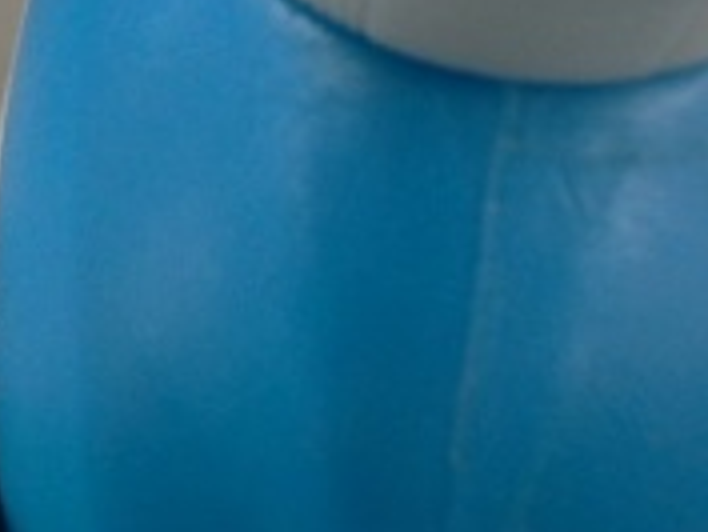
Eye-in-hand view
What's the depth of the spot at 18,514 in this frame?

That's 2.6 inches.

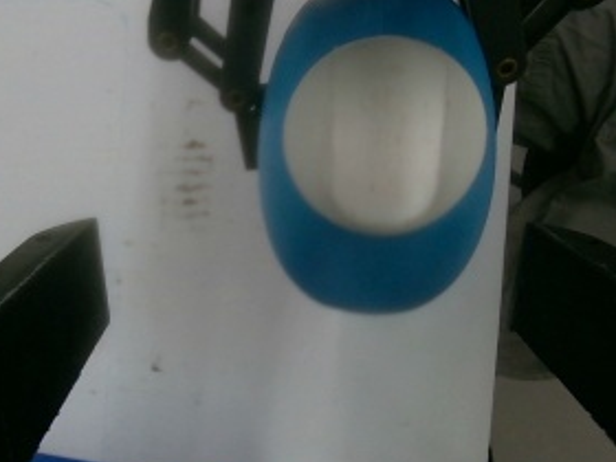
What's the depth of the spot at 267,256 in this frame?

That's 14.6 inches.

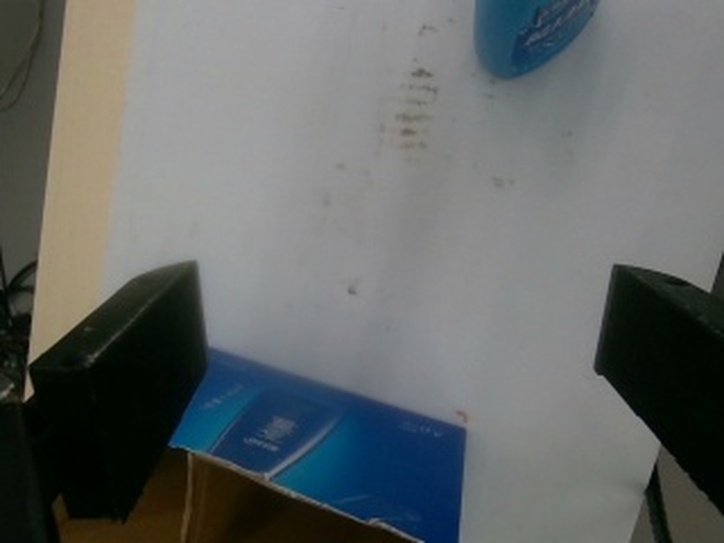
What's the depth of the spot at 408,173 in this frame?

That's 15.5 inches.

